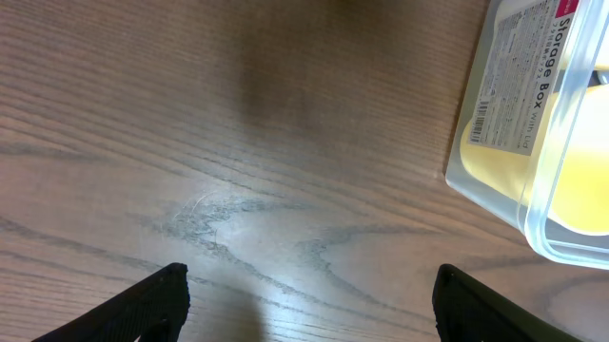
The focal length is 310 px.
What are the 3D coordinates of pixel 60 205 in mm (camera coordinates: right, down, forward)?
(-172, 21, 209)

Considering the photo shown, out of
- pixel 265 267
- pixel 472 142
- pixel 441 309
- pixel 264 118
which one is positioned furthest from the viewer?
pixel 265 267

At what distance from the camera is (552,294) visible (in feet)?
0.90

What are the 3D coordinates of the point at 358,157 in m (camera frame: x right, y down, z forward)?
(0.033, -0.012, 0.225)

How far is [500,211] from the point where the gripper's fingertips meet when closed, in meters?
0.11

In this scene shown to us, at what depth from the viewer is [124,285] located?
22.6cm

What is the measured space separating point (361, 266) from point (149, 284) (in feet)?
0.62

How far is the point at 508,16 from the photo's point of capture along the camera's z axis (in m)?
0.17

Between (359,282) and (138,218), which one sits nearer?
(138,218)

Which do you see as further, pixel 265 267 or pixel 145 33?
pixel 265 267

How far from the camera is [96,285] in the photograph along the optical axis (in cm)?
22.4

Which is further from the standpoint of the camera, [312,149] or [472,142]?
[312,149]

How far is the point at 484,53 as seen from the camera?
0.20 meters

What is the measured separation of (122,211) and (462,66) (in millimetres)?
261

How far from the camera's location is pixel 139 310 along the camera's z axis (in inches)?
2.79

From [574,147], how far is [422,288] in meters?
0.15

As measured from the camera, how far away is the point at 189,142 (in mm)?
210

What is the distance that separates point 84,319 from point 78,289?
0.21 metres

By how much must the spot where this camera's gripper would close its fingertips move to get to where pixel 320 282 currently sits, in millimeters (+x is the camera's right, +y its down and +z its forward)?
(7, 51, 148)

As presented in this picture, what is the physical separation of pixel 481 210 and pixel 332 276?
129mm

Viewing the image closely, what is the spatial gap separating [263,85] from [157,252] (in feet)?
0.46

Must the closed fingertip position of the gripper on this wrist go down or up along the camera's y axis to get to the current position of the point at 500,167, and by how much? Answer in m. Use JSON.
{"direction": "up", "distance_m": 0.037}

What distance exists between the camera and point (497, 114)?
16.5 cm

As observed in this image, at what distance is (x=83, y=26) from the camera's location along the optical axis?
18.8 cm

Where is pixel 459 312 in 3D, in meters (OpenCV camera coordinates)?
(0.038, 0.036, 0.080)

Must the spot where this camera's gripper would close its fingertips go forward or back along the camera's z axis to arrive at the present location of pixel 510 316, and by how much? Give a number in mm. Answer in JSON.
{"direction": "back", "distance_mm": 32}

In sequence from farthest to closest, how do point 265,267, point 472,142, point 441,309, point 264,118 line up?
point 265,267 → point 264,118 → point 472,142 → point 441,309
